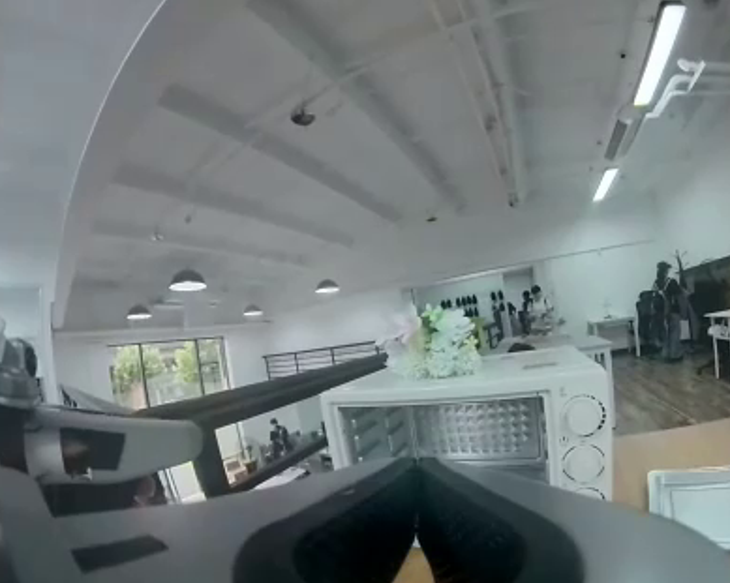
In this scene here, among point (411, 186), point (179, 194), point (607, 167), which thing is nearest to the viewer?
point (607, 167)

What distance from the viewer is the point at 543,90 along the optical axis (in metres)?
2.425

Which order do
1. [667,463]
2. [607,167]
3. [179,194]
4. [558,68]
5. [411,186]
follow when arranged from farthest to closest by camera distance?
[411,186], [179,194], [607,167], [558,68], [667,463]

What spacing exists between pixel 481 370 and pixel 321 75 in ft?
10.608

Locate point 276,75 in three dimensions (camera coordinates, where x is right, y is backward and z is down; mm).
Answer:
(-956, -2546, -2166)

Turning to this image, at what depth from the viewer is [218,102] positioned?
2796mm

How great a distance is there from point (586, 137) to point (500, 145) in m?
1.320

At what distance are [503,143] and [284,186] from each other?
3.431 metres

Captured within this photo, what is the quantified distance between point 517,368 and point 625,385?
11.984 ft

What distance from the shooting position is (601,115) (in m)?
2.510

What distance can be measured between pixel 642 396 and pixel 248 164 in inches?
226.70

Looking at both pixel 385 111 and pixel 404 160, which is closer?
pixel 385 111

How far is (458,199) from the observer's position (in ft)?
17.545

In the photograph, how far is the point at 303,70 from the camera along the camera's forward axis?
2492mm

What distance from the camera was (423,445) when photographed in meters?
0.602

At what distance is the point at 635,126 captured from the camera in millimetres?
1859

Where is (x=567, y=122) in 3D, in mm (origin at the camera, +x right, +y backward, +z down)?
(2487, -2821, -2279)

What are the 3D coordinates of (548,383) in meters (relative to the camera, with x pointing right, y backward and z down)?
(0.212, -0.275, 0.106)

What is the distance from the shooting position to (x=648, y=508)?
0.226 metres

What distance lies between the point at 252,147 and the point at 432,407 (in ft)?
13.162

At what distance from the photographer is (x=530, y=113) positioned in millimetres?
2820

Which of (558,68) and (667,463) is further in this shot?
(558,68)
